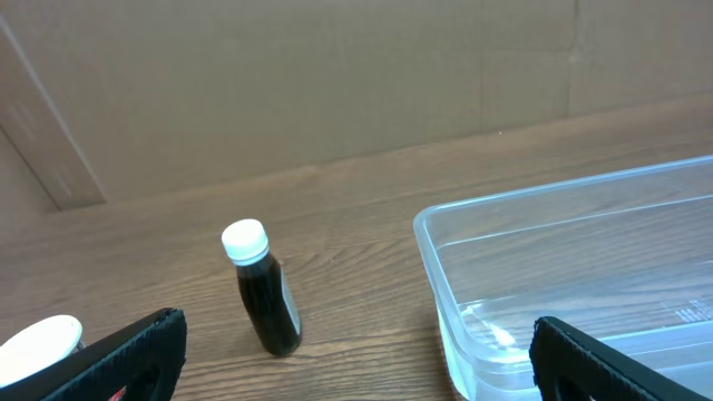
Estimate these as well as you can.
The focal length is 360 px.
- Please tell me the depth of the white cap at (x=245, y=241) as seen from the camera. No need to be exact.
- Approximately 10 in.
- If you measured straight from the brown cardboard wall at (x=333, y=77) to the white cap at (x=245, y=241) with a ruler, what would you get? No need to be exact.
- Approximately 15 in.
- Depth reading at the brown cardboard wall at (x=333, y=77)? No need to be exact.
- Approximately 22 in.
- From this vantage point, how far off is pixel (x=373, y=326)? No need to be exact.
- Approximately 12 in.
